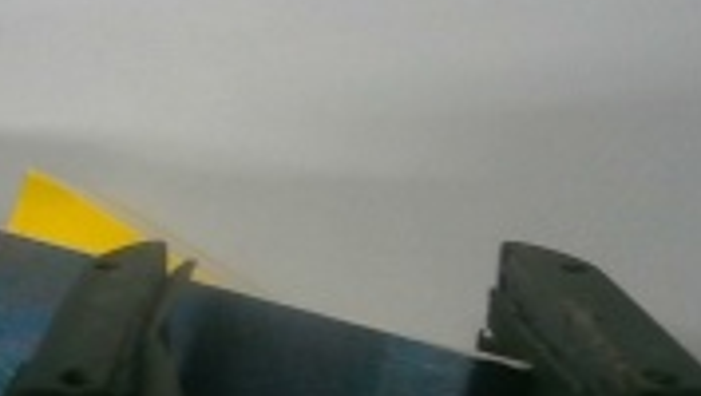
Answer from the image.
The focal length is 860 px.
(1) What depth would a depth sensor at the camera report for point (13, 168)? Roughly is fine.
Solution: It's about 7 in away.
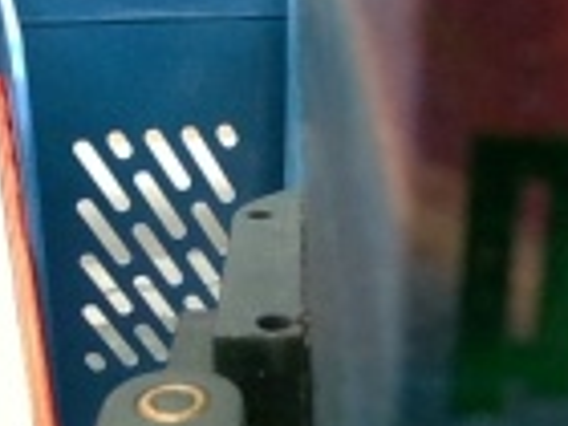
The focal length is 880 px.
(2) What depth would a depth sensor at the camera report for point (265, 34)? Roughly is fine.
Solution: It's about 10 in away.
